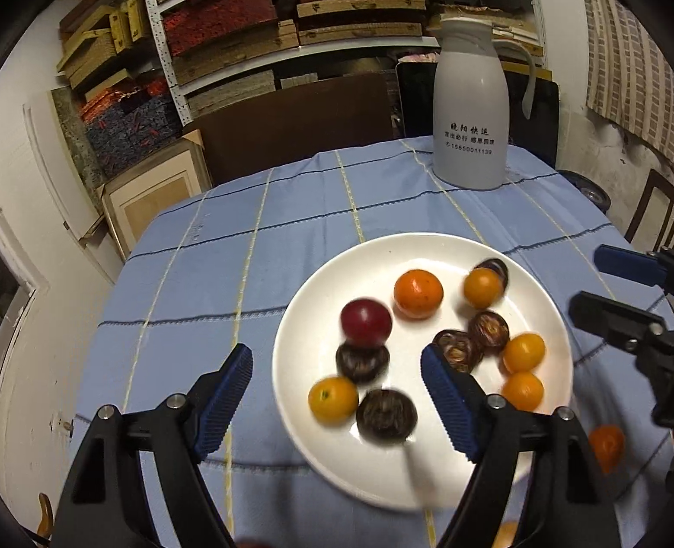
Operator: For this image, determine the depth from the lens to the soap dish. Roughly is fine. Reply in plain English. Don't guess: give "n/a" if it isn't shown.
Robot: n/a
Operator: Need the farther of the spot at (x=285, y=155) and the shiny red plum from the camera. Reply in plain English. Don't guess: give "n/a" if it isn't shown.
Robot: It would be the spot at (x=285, y=155).
